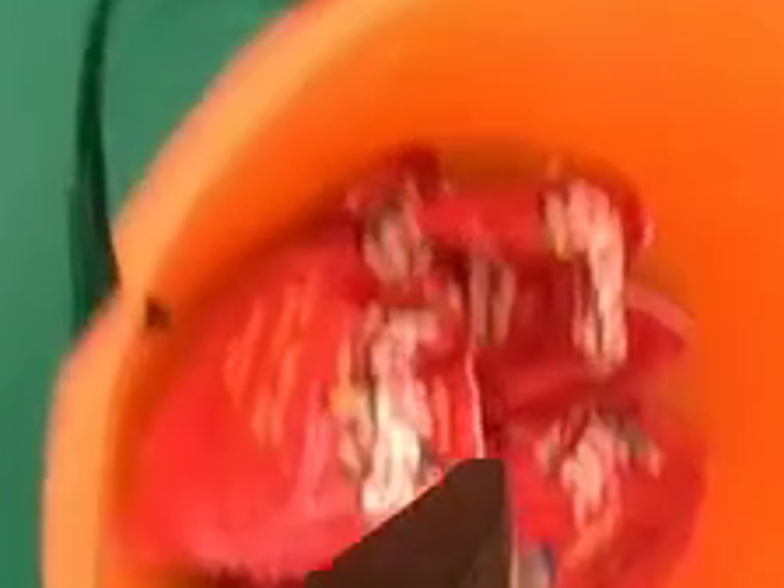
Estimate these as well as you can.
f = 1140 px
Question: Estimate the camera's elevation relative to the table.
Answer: roughly 27.0 centimeters

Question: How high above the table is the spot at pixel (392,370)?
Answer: roughly 2.8 centimeters

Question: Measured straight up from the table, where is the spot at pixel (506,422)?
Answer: roughly 1.7 centimeters

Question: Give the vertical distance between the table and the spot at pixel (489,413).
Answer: roughly 1.7 centimeters

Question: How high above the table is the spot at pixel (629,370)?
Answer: roughly 2.5 centimeters

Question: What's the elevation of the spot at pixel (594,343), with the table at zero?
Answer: roughly 3.0 centimeters

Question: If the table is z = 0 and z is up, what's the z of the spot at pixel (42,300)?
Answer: roughly 0.0 centimeters

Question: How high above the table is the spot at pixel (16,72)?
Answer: roughly 0.0 centimeters

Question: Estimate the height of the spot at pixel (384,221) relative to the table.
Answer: roughly 1.9 centimeters

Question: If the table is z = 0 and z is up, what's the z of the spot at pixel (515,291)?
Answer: roughly 1.8 centimeters

